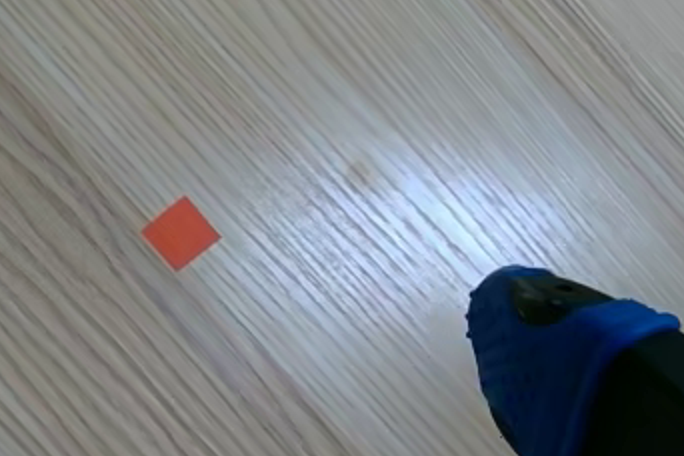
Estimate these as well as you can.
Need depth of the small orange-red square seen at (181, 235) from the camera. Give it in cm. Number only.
26.8
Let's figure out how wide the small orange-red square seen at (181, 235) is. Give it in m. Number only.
0.019
